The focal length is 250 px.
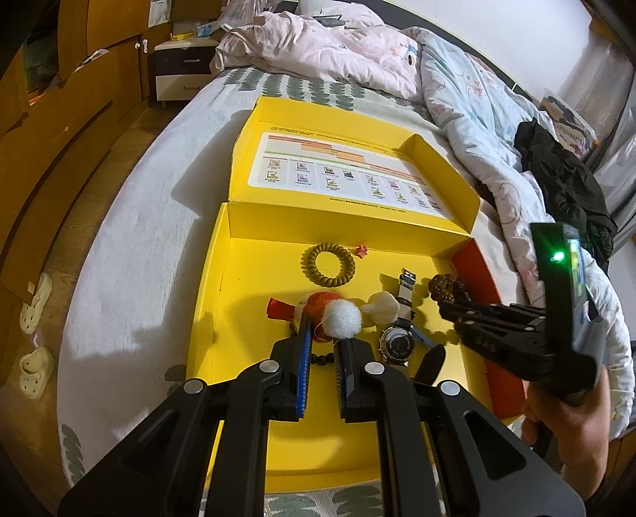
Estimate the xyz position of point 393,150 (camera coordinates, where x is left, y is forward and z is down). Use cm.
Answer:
(-15.3, 45.9, -22.6)

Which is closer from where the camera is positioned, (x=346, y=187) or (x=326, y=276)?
(x=326, y=276)

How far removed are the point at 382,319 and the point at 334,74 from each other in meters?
0.706

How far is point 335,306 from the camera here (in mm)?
106

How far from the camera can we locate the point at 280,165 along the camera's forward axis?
11.72 inches

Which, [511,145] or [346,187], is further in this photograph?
[511,145]

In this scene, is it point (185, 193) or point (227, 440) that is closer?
point (227, 440)

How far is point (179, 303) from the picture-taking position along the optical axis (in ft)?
0.677

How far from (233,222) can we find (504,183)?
1.794 feet

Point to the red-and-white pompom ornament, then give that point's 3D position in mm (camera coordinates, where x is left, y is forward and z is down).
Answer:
(338,316), at (-8, 100, 24)

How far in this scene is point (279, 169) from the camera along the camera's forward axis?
0.954 feet

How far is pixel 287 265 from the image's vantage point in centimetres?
27.0

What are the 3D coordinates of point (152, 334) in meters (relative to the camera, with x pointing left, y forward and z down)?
(0.156, 0.184, 0.070)

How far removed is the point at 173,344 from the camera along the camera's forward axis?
0.608 ft

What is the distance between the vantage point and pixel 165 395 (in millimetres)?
160

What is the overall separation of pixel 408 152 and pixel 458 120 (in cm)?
31.9

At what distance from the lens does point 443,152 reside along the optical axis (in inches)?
22.25

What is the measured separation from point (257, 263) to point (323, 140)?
0.836 feet
